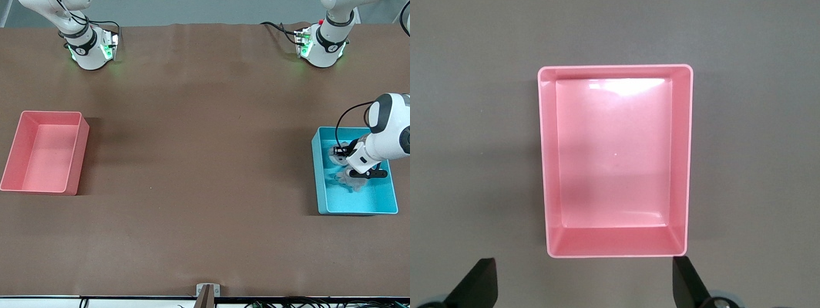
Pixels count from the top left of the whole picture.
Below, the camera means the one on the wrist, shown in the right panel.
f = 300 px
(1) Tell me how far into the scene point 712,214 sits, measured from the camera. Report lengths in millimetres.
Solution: about 610 mm
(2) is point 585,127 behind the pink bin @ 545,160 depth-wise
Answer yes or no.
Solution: yes
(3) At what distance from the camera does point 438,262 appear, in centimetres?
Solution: about 61.4 cm
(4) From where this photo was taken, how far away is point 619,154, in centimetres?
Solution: about 58.2 cm
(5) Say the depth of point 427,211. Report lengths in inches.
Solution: about 23.3 in
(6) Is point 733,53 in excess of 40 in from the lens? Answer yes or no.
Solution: no
